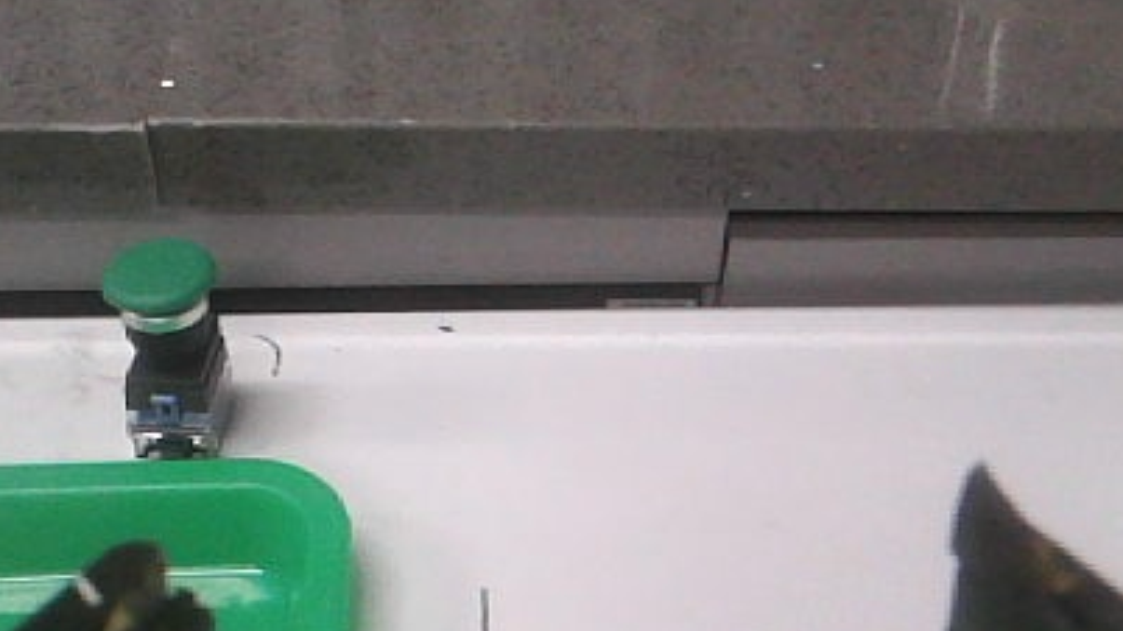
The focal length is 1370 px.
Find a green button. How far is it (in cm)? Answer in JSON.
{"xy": [163, 275], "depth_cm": 47.3}
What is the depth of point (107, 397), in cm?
53.1
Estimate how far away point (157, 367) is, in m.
0.483
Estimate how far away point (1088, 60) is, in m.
0.579
